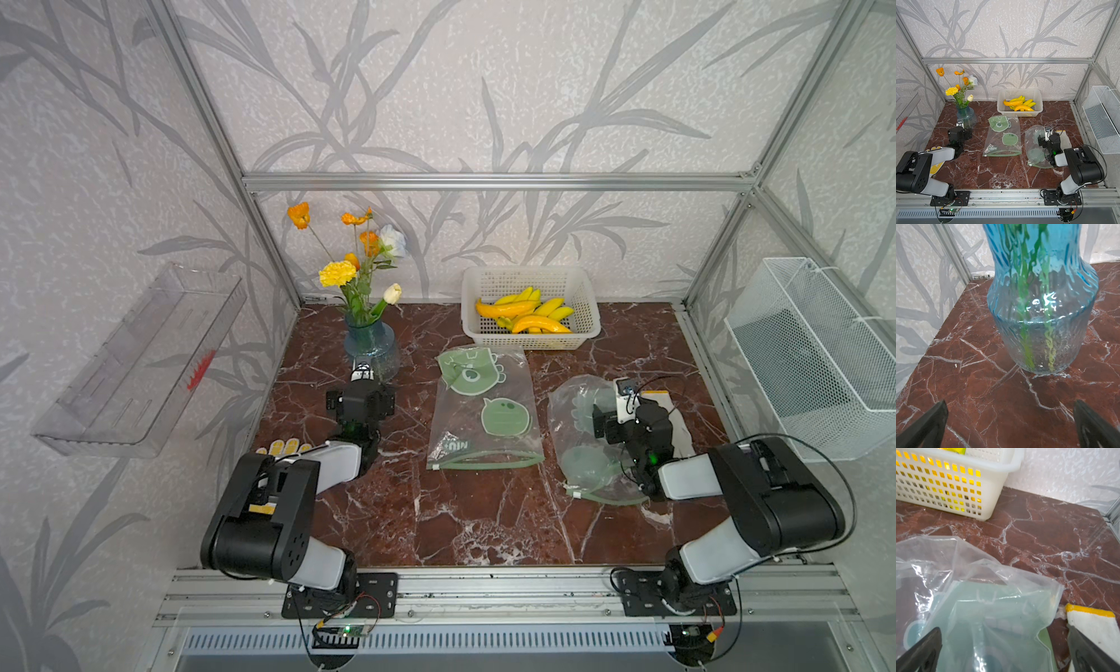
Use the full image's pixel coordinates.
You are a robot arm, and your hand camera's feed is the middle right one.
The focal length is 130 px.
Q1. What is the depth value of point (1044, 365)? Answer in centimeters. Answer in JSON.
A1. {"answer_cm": 16.7}

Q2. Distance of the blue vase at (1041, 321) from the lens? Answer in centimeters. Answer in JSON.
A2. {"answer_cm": 11.0}

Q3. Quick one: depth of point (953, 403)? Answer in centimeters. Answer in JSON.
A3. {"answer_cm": 20.4}

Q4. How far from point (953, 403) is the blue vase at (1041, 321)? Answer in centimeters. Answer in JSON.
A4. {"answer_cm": 18.8}

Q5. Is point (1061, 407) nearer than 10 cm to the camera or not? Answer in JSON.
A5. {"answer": false}

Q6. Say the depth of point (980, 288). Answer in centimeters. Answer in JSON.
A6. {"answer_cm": 38.8}

